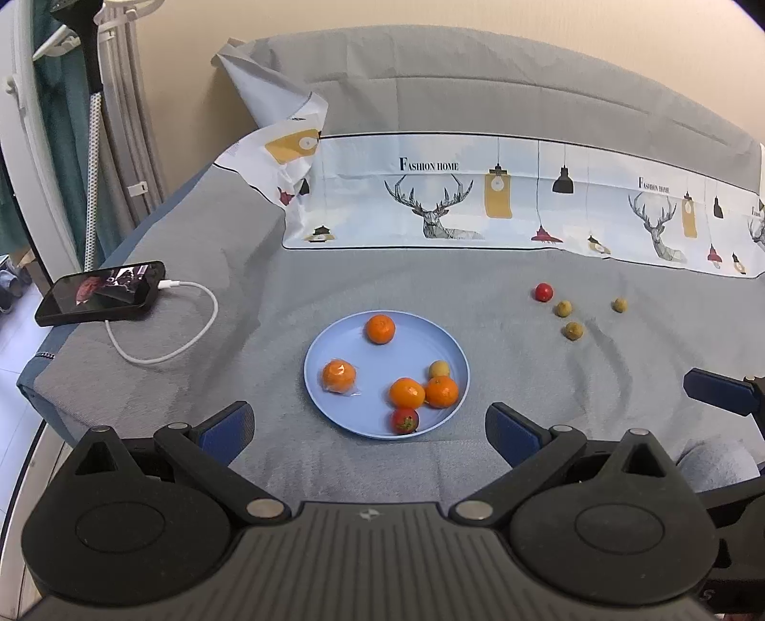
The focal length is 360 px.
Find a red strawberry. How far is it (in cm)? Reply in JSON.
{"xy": [405, 421], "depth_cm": 35.9}
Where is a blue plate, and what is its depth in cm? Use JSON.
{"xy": [335, 341], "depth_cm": 46.6}
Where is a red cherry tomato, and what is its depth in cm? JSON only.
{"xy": [544, 291], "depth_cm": 54.0}
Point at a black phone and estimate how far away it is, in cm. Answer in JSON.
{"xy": [101, 293], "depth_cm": 28.4}
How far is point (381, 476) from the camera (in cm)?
34.0
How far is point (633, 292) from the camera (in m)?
0.560
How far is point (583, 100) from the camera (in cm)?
58.9
